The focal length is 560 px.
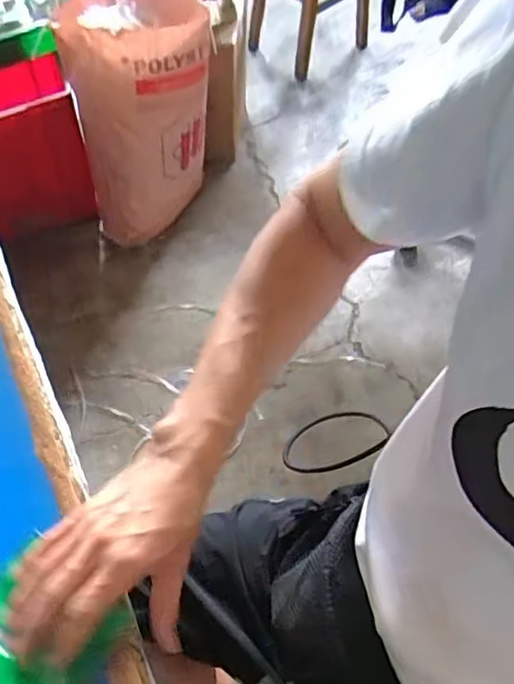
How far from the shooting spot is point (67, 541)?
0.346m

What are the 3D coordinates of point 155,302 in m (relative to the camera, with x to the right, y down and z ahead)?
(-0.302, -0.092, 1.569)

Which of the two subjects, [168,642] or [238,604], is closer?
[168,642]

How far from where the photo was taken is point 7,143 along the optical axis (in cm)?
144.0

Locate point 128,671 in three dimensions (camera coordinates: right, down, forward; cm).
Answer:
(-8.7, 22.3, 32.9)

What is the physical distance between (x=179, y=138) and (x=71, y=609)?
1262mm

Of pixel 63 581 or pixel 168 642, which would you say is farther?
pixel 168 642

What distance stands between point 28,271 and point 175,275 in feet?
1.323

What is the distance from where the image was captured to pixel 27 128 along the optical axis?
57.35 inches

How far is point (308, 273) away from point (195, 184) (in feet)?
4.171

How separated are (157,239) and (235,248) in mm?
222

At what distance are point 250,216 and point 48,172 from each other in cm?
60.2

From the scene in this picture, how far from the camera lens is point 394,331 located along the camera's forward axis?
141.6cm

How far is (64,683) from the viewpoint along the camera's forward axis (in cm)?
31.0

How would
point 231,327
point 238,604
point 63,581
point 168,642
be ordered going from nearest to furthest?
point 63,581
point 168,642
point 231,327
point 238,604

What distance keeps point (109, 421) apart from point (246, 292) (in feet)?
3.229

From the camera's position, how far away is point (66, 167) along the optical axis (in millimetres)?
1544

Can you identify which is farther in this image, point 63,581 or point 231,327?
point 231,327

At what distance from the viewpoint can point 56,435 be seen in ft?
1.484

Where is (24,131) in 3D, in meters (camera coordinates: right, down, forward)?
(-0.606, -0.512, 1.455)

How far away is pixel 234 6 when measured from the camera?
1609mm

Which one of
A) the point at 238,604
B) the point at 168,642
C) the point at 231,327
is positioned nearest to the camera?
the point at 168,642

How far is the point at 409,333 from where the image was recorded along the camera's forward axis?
141.3 cm
